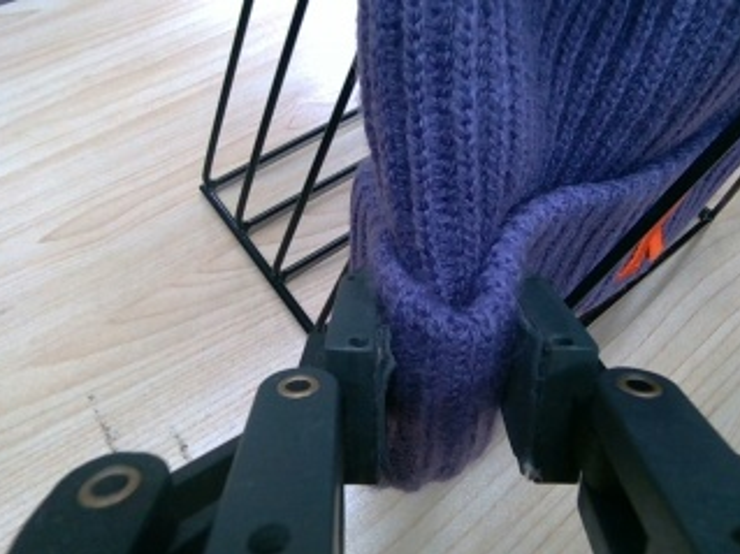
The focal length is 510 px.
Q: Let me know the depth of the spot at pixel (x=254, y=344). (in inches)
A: 8.0
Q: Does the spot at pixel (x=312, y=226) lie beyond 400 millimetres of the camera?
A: no
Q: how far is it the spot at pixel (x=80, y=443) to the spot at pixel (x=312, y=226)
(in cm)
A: 12.4
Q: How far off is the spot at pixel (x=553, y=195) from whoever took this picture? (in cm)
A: 9.1
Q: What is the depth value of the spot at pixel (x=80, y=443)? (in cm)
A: 18.4
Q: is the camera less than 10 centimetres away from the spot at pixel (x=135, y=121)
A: no
